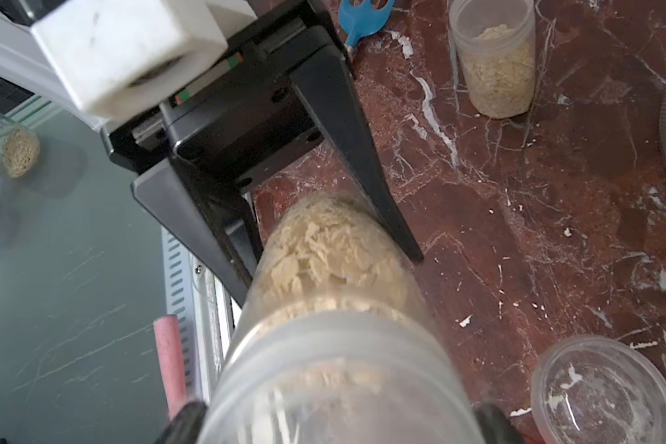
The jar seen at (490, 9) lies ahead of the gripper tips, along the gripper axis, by 323 millimeters.
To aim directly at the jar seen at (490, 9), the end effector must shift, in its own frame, up.
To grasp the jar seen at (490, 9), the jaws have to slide right.
